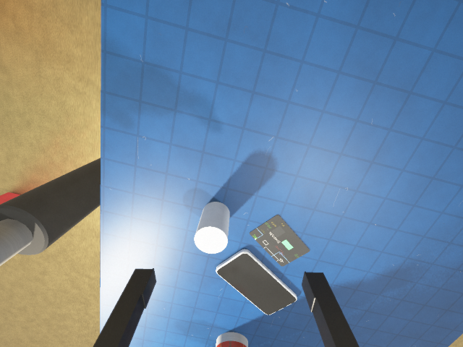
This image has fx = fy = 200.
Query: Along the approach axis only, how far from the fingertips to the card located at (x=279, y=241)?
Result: Still 15.5 cm.
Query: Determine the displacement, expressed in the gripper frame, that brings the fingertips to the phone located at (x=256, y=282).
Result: 4.1 cm to the right, 18.9 cm down and 14.7 cm forward, gripper frame.
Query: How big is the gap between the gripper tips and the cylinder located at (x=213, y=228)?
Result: Around 11.4 cm to the cylinder located at (x=213, y=228).
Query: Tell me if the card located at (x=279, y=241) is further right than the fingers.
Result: Yes.
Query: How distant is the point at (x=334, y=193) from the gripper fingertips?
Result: The gap is 21.2 cm.
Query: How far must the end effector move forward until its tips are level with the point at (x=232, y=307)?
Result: That'd be 15.5 cm.
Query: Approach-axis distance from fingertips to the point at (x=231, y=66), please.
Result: Approx. 16.3 cm.
